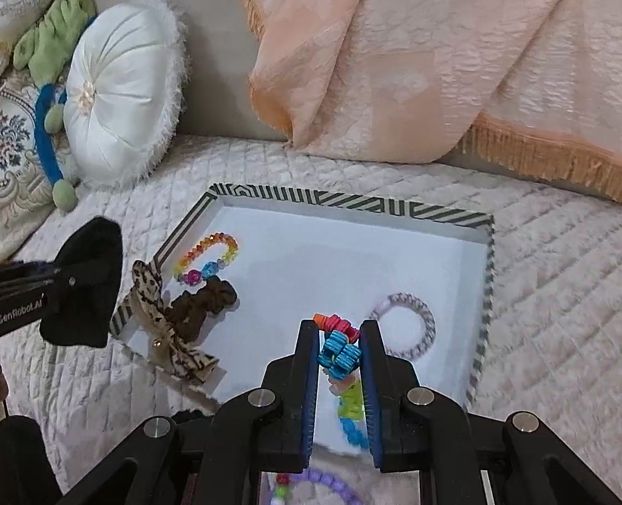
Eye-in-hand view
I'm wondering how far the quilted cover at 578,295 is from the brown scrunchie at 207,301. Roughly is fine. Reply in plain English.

The distance separating the brown scrunchie at 207,301 and the quilted cover at 578,295 is roughly 34 cm.

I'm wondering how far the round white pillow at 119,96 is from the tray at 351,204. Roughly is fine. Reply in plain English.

The distance separating the tray at 351,204 and the round white pillow at 119,96 is roughly 44 cm.

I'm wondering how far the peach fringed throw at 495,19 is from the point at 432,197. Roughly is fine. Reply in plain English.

The distance separating the point at 432,197 and the peach fringed throw at 495,19 is roughly 21 cm.

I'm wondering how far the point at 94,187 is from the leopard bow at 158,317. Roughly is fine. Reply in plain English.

The distance separating the leopard bow at 158,317 and the point at 94,187 is roughly 47 cm.

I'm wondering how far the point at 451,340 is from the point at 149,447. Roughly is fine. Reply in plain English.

The distance separating the point at 149,447 and the point at 451,340 is roughly 24 cm.

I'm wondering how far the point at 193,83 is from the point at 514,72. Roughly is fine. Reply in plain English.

The distance separating the point at 514,72 and the point at 193,83 is roughly 54 cm.

